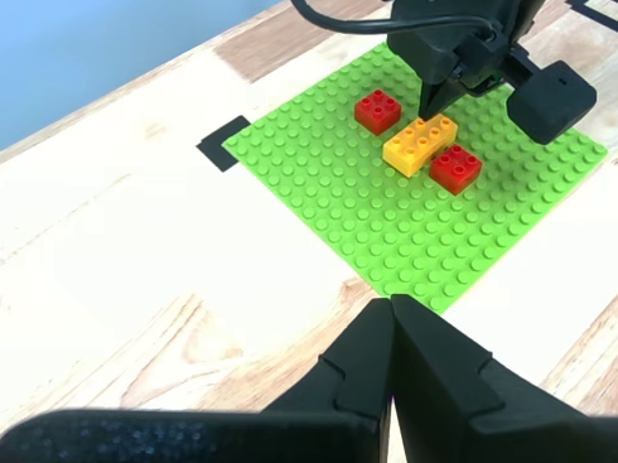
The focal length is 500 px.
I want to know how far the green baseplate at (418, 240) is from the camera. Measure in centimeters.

About 39.9 centimeters.

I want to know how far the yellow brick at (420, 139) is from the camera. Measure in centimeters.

About 42.9 centimeters.

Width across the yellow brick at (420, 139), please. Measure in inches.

Looks like 1.4 inches.

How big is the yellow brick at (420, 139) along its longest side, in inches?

2.6 inches or so.

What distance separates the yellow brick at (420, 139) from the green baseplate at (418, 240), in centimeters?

About 9.2 centimeters apart.

